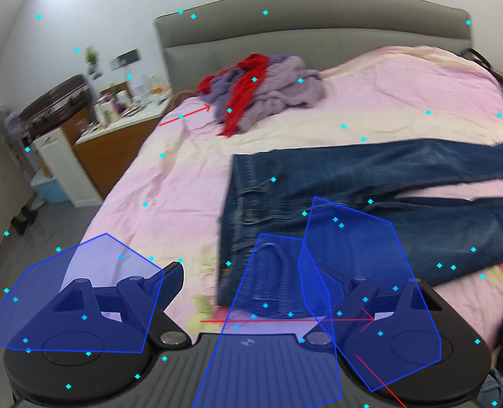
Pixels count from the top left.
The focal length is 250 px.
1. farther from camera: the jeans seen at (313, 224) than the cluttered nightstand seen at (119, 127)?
nope
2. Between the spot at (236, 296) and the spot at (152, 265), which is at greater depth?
spot at (152, 265)
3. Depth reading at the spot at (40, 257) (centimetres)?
134.1
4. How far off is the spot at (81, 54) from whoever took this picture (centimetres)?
117.5
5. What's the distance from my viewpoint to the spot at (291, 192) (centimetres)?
48.7
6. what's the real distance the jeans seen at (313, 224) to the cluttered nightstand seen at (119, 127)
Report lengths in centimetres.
118.1
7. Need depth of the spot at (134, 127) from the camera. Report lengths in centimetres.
115.3
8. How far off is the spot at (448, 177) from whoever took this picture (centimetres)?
46.0
